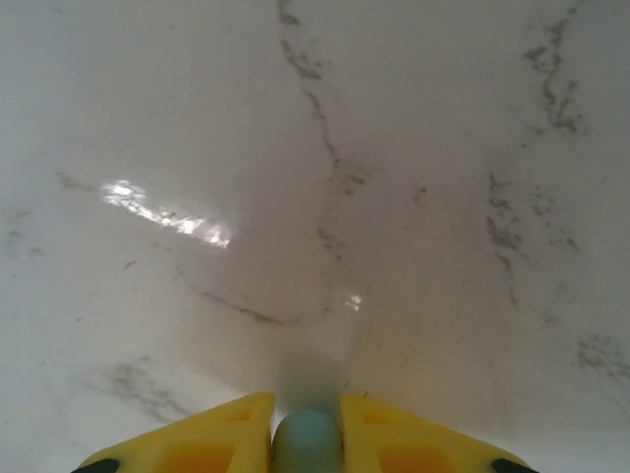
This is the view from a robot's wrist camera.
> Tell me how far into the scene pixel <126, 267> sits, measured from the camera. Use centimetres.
8.4 centimeters.
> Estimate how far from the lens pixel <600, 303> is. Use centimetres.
7.2 centimeters.
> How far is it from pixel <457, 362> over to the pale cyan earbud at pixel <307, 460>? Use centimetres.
3.5 centimeters.
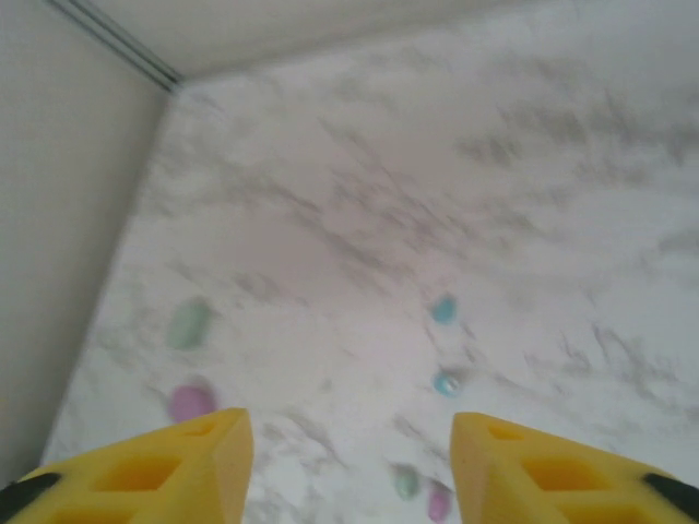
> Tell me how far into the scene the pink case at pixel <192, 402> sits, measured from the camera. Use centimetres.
48.0 centimeters.
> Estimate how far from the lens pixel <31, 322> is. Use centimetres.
66.1 centimeters.
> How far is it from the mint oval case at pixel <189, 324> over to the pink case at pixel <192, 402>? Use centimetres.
9.4 centimeters.
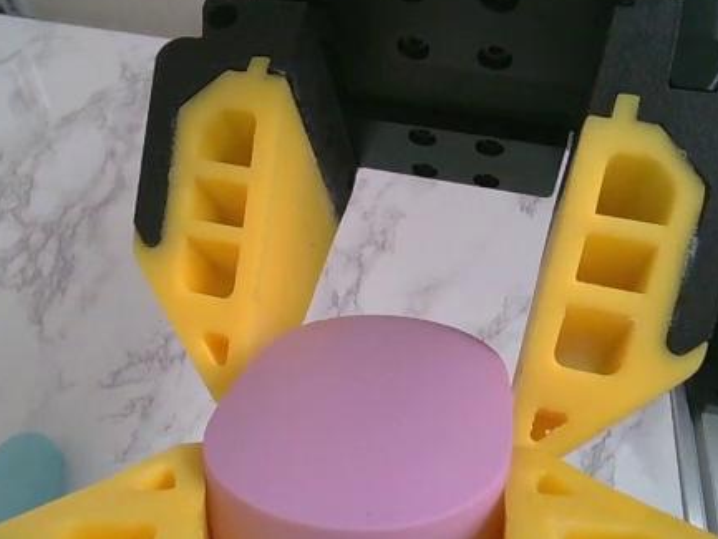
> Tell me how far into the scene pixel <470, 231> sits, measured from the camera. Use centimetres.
53.2 centimeters.
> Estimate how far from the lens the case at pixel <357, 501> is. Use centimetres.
6.6 centimeters.
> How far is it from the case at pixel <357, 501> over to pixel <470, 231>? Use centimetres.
47.7 centimeters.
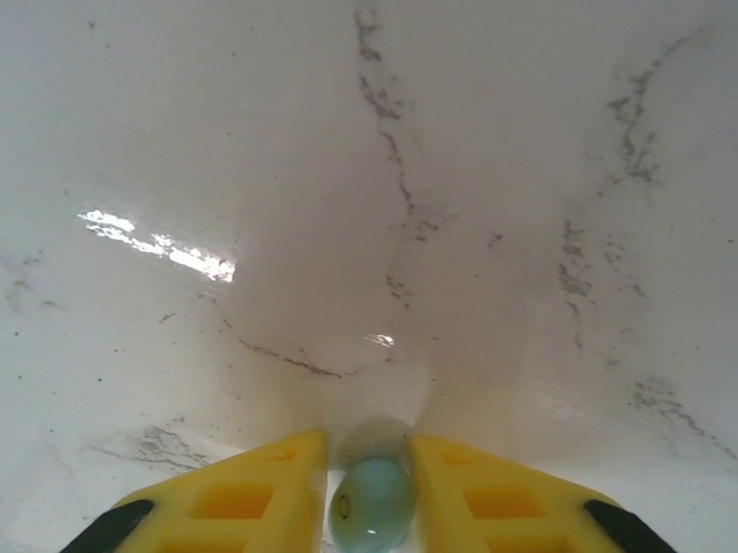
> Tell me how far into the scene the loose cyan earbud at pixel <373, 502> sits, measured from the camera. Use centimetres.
8.3 centimeters.
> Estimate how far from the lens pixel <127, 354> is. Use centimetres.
8.1 centimeters.
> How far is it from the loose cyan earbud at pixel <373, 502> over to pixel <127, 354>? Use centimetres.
5.3 centimeters.
